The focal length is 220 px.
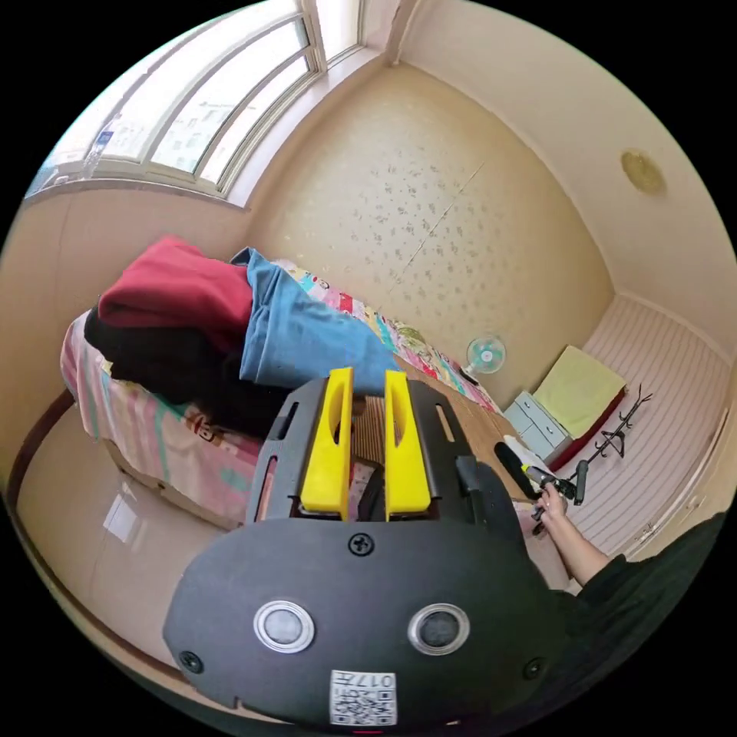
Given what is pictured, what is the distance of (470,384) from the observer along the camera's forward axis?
2427 millimetres

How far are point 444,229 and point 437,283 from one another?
643 mm

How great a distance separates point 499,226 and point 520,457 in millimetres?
2551

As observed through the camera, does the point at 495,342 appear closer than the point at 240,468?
No

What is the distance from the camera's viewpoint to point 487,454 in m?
1.227

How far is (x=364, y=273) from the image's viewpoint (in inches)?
87.31

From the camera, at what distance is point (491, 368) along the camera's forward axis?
2.412 metres

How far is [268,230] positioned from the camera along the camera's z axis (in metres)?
1.848

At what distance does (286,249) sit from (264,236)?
1.009 ft

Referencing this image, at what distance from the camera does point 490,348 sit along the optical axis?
236.3 centimetres

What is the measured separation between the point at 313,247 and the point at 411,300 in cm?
125.5

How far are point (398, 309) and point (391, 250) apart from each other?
2.237 ft

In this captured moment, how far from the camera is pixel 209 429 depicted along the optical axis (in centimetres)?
44.6

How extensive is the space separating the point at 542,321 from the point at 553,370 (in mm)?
977

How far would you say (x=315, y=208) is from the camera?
1.796 meters

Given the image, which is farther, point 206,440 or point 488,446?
point 488,446

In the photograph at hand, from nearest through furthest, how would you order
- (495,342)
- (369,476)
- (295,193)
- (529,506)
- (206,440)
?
(206,440) < (369,476) < (529,506) < (295,193) < (495,342)

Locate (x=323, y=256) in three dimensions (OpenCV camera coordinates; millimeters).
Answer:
(-534, -1293, 2074)

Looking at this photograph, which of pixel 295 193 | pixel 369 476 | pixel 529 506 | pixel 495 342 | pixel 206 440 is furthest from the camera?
pixel 495 342

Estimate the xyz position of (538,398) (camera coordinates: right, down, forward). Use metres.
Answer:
(2.833, 0.379, 3.060)

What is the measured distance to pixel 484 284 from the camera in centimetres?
235.1

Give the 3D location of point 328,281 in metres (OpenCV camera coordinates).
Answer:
(-0.490, -1.050, 2.220)

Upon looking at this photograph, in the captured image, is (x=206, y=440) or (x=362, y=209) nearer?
(x=206, y=440)
